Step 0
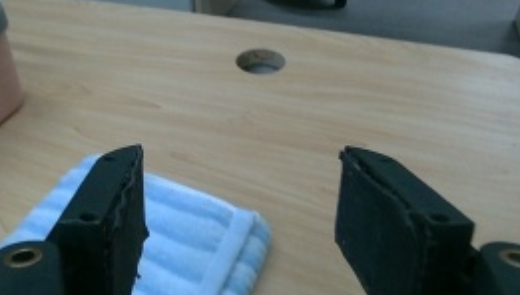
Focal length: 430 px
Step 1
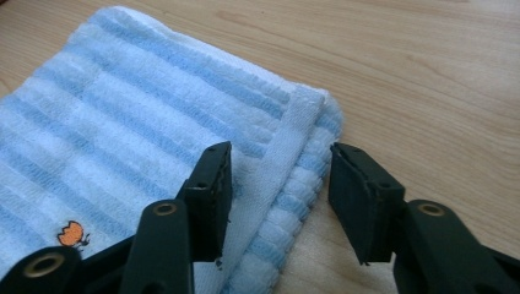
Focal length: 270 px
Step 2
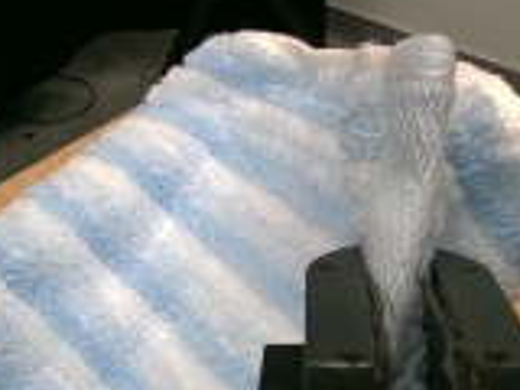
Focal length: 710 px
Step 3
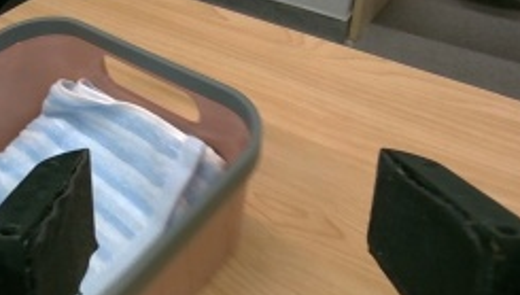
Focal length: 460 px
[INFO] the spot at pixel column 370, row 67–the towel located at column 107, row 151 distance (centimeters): 23.5
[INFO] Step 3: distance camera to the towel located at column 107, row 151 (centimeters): 27.8
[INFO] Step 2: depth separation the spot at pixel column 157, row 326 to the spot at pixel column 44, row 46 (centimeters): 136.0
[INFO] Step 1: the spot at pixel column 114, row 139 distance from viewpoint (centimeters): 11.2
